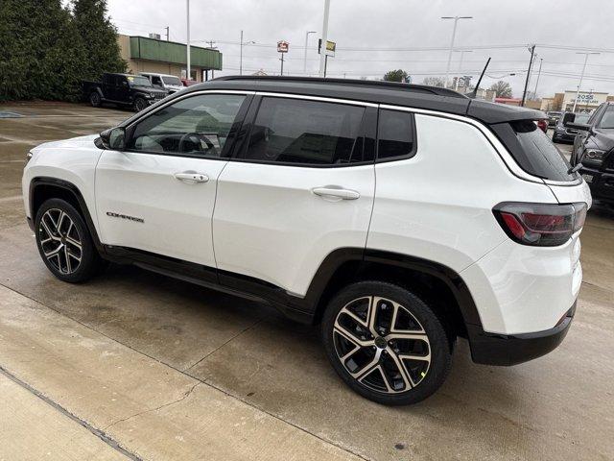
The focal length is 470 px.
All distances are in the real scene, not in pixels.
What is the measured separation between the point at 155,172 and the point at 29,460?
186 cm

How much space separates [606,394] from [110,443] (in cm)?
292

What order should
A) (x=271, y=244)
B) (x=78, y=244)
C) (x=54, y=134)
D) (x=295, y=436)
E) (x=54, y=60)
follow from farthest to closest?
(x=54, y=60) > (x=54, y=134) > (x=78, y=244) > (x=271, y=244) > (x=295, y=436)

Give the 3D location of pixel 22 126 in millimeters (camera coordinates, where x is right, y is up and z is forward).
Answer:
(-8670, 3173, 14195)

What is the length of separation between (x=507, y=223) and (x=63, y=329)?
2953 millimetres

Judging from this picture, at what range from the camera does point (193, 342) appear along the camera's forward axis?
10.7 ft

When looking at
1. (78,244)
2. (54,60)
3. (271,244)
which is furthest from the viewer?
(54,60)

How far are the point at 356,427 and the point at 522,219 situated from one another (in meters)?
1.38

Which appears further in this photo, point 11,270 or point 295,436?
point 11,270

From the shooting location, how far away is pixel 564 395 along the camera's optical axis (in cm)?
290

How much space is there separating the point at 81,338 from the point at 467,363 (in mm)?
2652

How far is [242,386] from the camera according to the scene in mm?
2791

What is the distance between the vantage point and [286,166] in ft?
9.21

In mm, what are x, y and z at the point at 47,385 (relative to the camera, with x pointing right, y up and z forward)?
(-1456, -869, 2613)

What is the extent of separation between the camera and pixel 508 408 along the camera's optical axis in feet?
9.05

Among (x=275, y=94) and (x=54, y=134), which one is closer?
(x=275, y=94)

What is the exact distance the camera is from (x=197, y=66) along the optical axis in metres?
45.4

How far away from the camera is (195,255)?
3.23 metres

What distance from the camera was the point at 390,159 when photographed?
252cm

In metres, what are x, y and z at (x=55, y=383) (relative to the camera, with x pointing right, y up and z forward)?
(-1.43, -0.87, 2.64)

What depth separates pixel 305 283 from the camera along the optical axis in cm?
279

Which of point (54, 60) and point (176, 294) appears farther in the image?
point (54, 60)

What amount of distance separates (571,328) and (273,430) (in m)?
2.67
